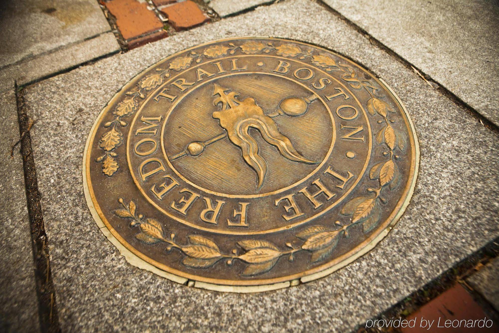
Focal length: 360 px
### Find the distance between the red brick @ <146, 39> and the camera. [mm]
621 mm

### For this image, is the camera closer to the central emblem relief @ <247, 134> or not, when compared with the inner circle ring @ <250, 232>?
No

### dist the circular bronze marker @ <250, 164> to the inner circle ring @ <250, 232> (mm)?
88 mm

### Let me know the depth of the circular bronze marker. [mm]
444 mm

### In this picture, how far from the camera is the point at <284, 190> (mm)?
424 mm

